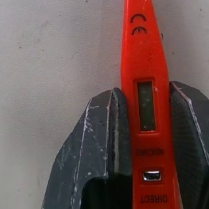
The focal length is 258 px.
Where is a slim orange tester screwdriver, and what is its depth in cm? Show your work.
Position in the image: (143, 83)
Opposite edges: (121, 85), (168, 81)
Apparent span = sqrt((168 - 121)^2 + (85 - 81)^2) = 47 px
Physical span: about 1.7 cm
Depth = focal length * physical span / apparent span = 258 * 1.7 / 47 = 9.3 cm
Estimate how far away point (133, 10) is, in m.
0.10
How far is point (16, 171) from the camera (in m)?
0.10
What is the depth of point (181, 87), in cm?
9.1
